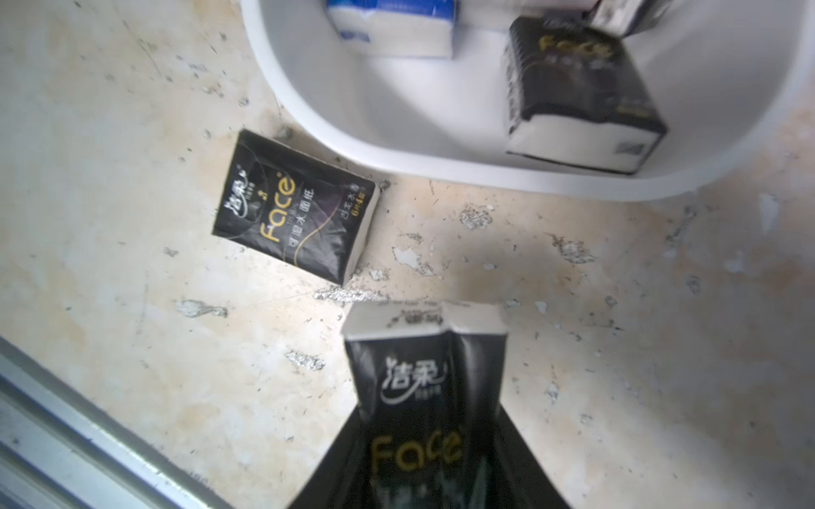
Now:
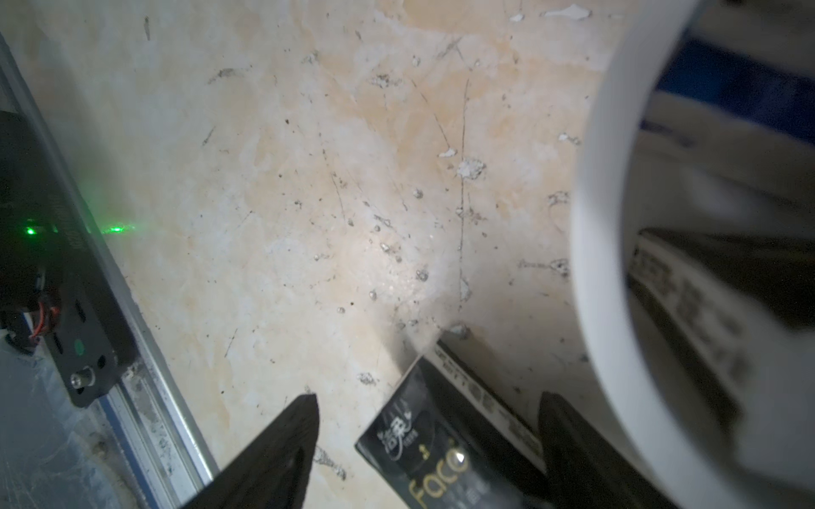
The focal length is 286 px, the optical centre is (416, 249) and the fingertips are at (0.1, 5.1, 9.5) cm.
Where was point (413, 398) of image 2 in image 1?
[243, 158]
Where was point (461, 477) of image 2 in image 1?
[294, 196]
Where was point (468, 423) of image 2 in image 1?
[289, 158]
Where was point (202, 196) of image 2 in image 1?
out of view
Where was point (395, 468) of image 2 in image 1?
[246, 224]
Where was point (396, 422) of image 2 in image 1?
[236, 184]
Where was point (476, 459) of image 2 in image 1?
[300, 178]
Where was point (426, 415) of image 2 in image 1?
[256, 166]
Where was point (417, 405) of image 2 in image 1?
[247, 163]
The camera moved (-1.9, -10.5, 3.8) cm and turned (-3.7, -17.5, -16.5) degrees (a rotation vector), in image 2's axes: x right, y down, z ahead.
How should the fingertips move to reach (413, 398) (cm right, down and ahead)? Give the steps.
Match in image 1: (243, 158)
Lens distortion: small
With the camera's turn undone = (243, 158) rotated by (3.7, 17.5, 16.5) degrees = (374, 118)
Disparity in y = 118 - 398 = -280 px
Pixels from centre = 118 - 249 = -131 px
Depth = (focal length * move down - pixels from centre * move ahead) / disparity = (286 * (-10.5) - (-131) * 3.8) / (-280) = (-3003 - (-497.8)) / (-280) = -2505.2 / (-280) = 8.9 cm
Right of the camera: about -0.1 cm
Down from the camera: about 4.3 cm
From the fingertips = (right, down, depth) - fingertips = (-0.1, 4.3, 8.9) - (0.1, 5.1, 9.5) = (-0.2, -0.8, -0.6) cm
Would closing now pinch that exact spot? yes
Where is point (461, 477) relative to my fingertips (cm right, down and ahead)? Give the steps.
Match in image 1: (294, 196)
Lens distortion: small
With the camera's turn undone = (294, 196) rotated by (3.7, 17.5, 16.5) degrees = (407, 162)
Disparity in y = 162 - 477 = -315 px
Pixels from centre = 162 - 249 = -87 px
Depth = (focal length * move down - pixels from centre * move ahead) / disparity = (286 * (-10.5) - (-87) * 3.8) / (-315) = (-3003 - (-330.6)) / (-315) = -2672.4 / (-315) = 8.5 cm
Right of the camera: about 1.3 cm
Down from the camera: about 6.3 cm
From the fingertips = (right, down, depth) - fingertips = (1.3, 6.3, 8.5) - (0.1, 5.1, 9.5) = (1.2, 1.2, -1.0) cm
Would closing now pinch that exact spot? yes
